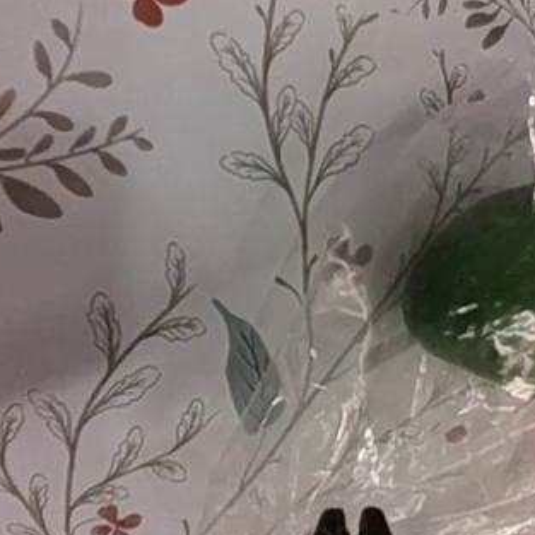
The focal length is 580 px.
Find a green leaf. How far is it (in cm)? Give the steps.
Position in the image: (255, 387)
Edge pixels: (227, 368), (271, 356)
Size in pixels = sqrt((271 - 227)^2 + (368 - 356)^2) = 46 px
Physical size: about 1.1 cm
Distance = focal length * physical size / size in pixels = 580 * 1.1 / 46 = 13.9 cm
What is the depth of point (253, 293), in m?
0.132
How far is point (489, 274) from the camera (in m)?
0.141
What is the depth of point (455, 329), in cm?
14.1
